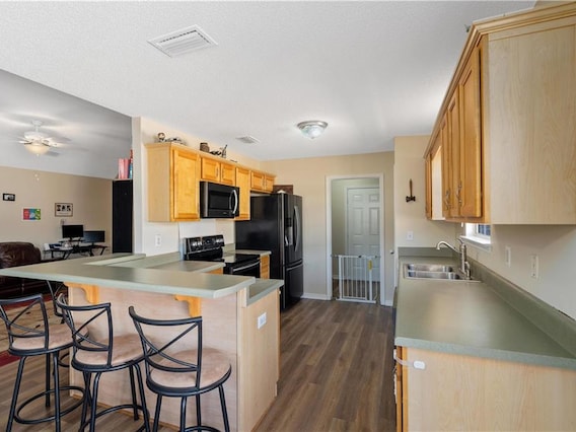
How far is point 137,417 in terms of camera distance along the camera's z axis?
6.83 feet

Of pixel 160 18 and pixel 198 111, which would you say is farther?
pixel 198 111

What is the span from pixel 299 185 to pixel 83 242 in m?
5.47

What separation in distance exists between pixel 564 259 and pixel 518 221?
0.29 m

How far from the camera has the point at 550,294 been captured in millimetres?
1382

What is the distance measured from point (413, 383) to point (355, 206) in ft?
17.7

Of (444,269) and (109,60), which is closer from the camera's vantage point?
(109,60)

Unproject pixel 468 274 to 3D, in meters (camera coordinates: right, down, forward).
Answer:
(1.62, 0.52, 2.73)

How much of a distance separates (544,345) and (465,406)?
405 mm

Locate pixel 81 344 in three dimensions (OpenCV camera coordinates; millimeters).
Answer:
(-1386, 860, 1998)

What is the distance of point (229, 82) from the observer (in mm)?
2293

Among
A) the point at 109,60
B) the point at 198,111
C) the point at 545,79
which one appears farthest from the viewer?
the point at 198,111

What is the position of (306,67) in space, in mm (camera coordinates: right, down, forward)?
(127, -1019, 2065)

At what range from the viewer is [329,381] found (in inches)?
101

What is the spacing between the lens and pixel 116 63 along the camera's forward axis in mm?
1977

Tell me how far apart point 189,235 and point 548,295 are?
3.45 m

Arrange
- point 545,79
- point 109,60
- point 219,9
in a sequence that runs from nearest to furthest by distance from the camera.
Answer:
point 545,79 < point 219,9 < point 109,60

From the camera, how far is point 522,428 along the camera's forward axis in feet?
3.93

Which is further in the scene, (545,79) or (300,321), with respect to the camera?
(300,321)

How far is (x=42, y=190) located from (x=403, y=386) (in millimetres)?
7713

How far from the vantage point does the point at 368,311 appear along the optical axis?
4.47m

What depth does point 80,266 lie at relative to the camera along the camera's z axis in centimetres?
232

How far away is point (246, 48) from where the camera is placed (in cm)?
181
